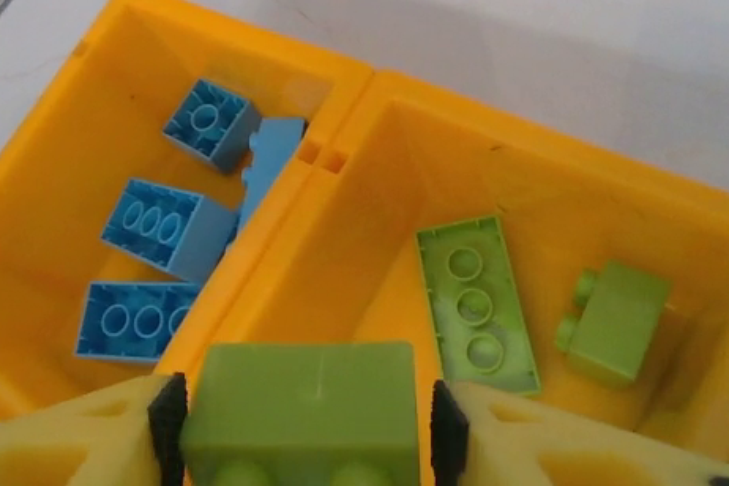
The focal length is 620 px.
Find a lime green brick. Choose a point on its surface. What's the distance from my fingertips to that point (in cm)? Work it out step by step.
Where the fingertips would meet: pixel (310, 407), depth ~ 9.4 cm
Lime green brick: pixel (299, 434), depth ~ 8.2 cm
Ahead = object depth - fingertip depth = 8.2 - 9.4 = -1.2 cm
Right of the fingertips ~ -0.2 cm
Down from the fingertips ~ -0.1 cm
Distance = sqrt(ahead**2 + right**2 + down**2) = sqrt((-1.2)**2 + (-0.2)**2 + (-0.1)**2) = 1.2 cm
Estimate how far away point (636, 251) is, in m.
0.180
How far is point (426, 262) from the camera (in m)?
0.229
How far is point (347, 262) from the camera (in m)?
0.209
